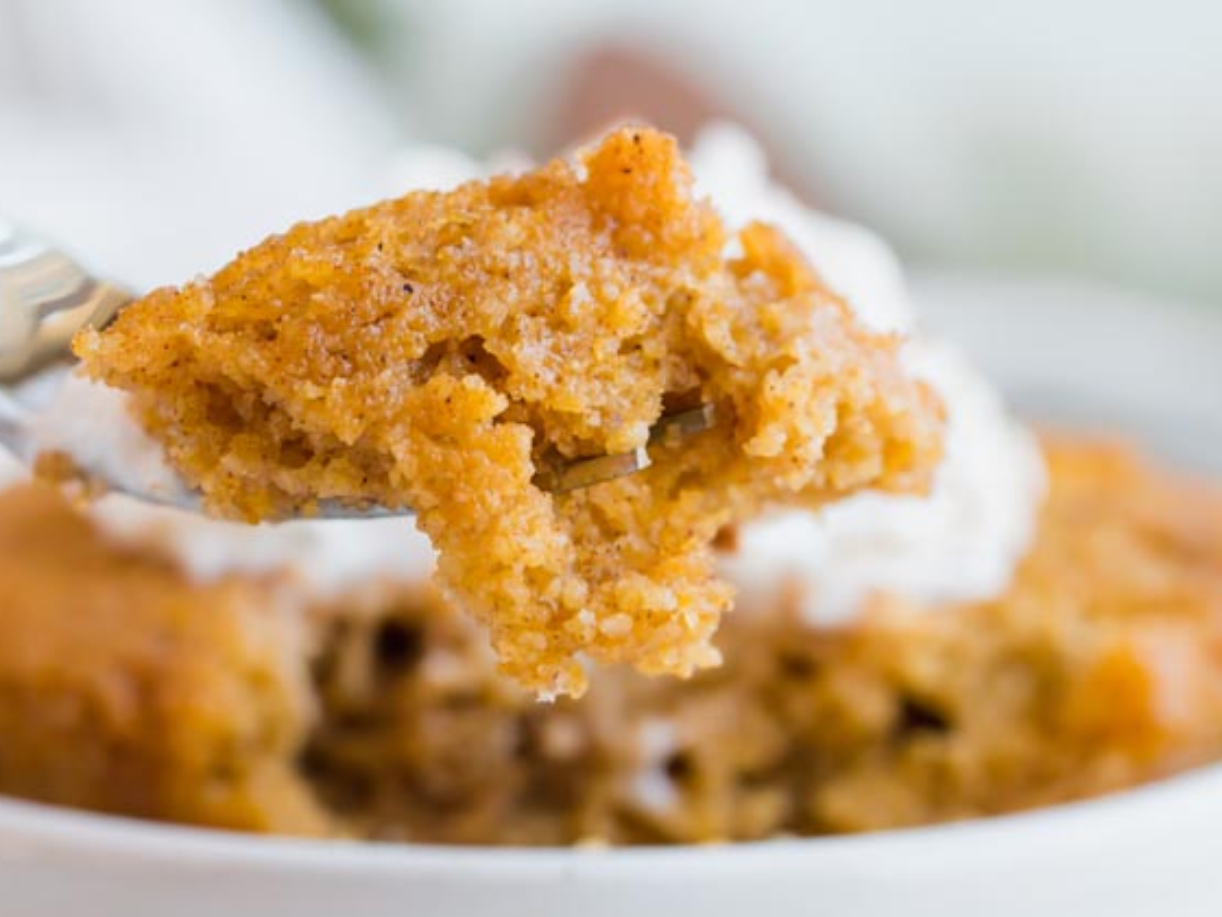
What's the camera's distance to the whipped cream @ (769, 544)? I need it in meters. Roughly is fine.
0.19 meters
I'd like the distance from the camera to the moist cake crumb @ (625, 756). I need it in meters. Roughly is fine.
0.19 meters
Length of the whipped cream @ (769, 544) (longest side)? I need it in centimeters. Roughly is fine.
5 centimeters
